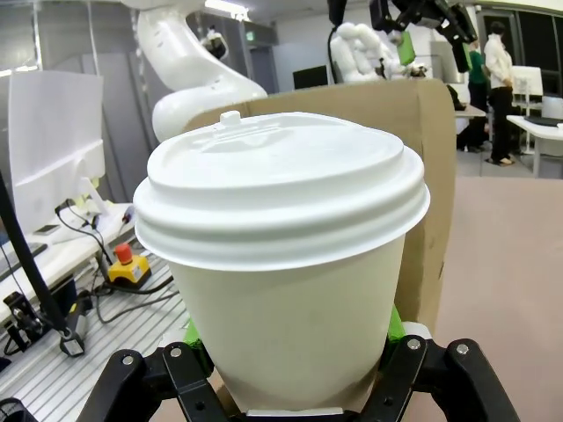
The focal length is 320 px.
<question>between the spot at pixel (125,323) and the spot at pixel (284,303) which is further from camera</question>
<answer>The spot at pixel (125,323)</answer>
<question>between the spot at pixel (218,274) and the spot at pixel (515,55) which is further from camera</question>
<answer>The spot at pixel (515,55)</answer>
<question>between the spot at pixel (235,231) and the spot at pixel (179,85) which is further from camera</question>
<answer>The spot at pixel (179,85)</answer>
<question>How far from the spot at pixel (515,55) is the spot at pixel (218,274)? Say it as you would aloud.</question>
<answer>Six hundred sixty-two centimetres</answer>
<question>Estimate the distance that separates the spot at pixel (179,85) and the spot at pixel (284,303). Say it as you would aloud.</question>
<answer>Sixty-two centimetres</answer>
